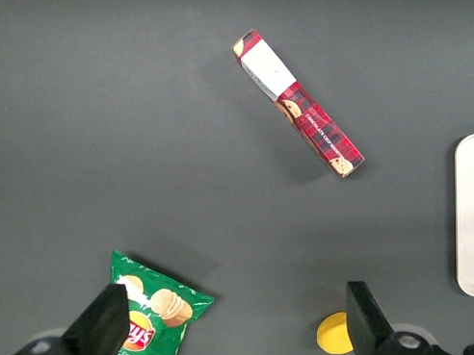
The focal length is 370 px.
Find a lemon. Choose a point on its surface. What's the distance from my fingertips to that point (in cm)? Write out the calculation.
Where the fingertips would meet: at (234, 283), depth ≈ 16.3 cm
Lemon: at (334, 332), depth ≈ 60.2 cm
Forward = object depth − fingertip depth = 60.2 − 16.3 = 43.9 cm
Right of the fingertips ≈ 13.0 cm
Down from the fingertips ≈ 22.1 cm
Total distance = √(forward² + right² + down²) = √(43.9² + 13.0² + 22.1²) = 50.8 cm
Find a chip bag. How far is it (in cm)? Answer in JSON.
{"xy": [150, 330], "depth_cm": 56.6}
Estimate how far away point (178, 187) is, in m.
0.610
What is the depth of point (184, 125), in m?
0.599
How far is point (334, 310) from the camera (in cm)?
62.5
